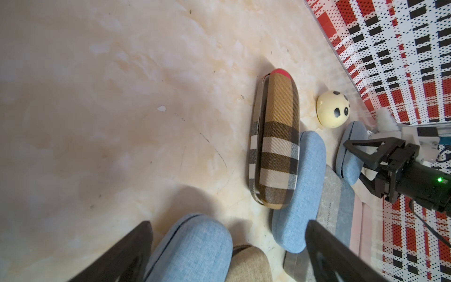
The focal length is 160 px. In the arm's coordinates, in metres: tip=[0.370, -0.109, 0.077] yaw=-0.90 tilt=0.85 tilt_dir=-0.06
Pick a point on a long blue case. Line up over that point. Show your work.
Long blue case: at (195, 244)
Going straight down, the gripper lands at: (194, 210)
Offset right in the picture ≈ -0.004 m
Offset up in the picture ≈ -0.018 m
Picture right, in the arm's axes = (cos(yaw), sin(yaw)) = (cos(-0.90), sin(-0.90)) = (0.622, -0.783)
Picture up, in the arm's axes = (-sin(yaw), cos(yaw)) = (0.783, 0.622)
Move = offset right · picture right + offset up · picture up = -0.004 · (0.622, -0.783) + (-0.018) · (0.783, 0.622) = (-0.017, -0.008) m
Target = tip + move = (0.370, -0.109) + (-0.017, -0.008) = (0.353, -0.117) m
Length of the move = √((-0.017)² + (-0.008)²) = 0.019 m
Already lined up (within 0.02 m)? 0.019 < 0.02, so yes
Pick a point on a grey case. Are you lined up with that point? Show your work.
Grey case: at (334, 195)
Going straight down, the gripper lands at: (194, 210)
Offset right in the picture ≈ 0.239 m
Offset up in the picture ≈ -0.016 m, after correcting for the viewing angle (in raw pixels, the point is above the landing spot)
Picture right, in the arm's axes = (cos(yaw), sin(yaw)) = (cos(-0.90), sin(-0.90)) = (0.622, -0.783)
Picture up, in the arm's axes = (-sin(yaw), cos(yaw)) = (0.783, 0.622)
Move = offset right · picture right + offset up · picture up = 0.239 · (0.622, -0.783) + (-0.016) · (0.783, 0.622) = (0.136, -0.197) m
Target = tip + move = (0.370, -0.109) + (0.136, -0.197) = (0.506, -0.306) m
Length of the move = √(0.136² + (-0.197)²) = 0.239 m
Lined up (within 0.02 m)? 0.239 ≥ 0.02, so no
